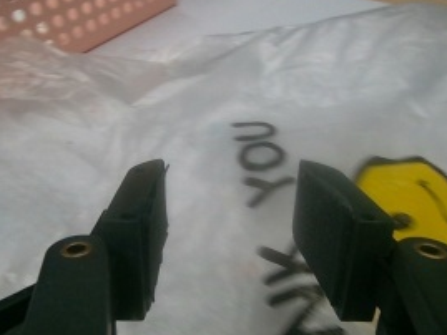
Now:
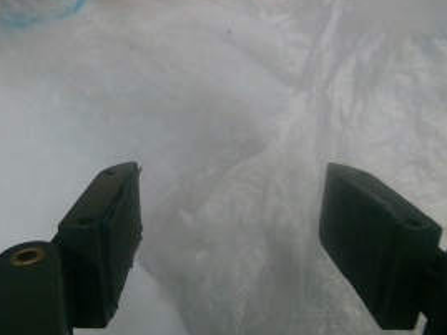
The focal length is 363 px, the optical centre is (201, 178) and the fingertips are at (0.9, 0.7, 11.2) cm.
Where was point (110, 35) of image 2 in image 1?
out of view
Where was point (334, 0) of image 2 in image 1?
[143, 111]
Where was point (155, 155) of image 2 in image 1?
[7, 239]
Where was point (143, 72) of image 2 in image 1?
[4, 179]
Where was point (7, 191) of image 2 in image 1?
out of view
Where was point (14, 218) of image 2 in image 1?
out of view
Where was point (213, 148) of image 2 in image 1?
[49, 228]
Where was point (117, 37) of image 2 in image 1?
out of view
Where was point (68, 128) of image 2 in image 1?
out of view
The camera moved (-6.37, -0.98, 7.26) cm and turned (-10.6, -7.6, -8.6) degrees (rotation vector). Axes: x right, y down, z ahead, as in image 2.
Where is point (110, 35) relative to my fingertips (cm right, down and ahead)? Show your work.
In image 1: out of view, so can't triangulate
Estimated depth ≈ 18.3 cm
Right of the camera = (x - centre x) · depth / focal length = (110 - 201) · 18.3 / 363 = -4.6 cm
Down from the camera = (y - centre y) · depth / focal length = (35 - 178) · 18.3 / 363 = -7.2 cm
Offset = (right, down, depth) - fingertips = (-4.6, -7.2, 18.3) - (0.9, 0.7, 11.2) = (-5.5, -7.9, 7.1) cm
Would the fingertips close on that exact spot? no
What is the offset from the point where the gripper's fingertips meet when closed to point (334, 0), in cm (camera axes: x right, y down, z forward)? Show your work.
In image 1: (143, 111)
Lens distortion: small
Corrected for the turn = (143, 111) rotated by (10.6, 7.6, 8.6) degrees = (206, 35)
Parallax in x = 206 - 334 = -128 px
Pixels from centre = 206 - 201 = 5 px
Depth = (focal length · move right - pixels from centre · move ahead) / parallax = (363 · (-6.37) - 5 · 7.26) / (-128) = (-2312.31 - 36.3) / (-128) = -2348.61 / (-128) = 18.3 cm
Right of the camera = (x - centre x) · depth / focal length = (334 - 201) · 18.3 / 363 = 6.7 cm
Down from the camera = (y - centre y) · depth / focal length = (0 - 178) · 18.3 / 363 = -9.0 cm
Offset = (right, down, depth) - fingertips = (6.7, -9.0, 18.3) - (0.9, 0.7, 11.2) = (5.8, -9.7, 7.1) cm
Would the fingertips close on that exact spot? no
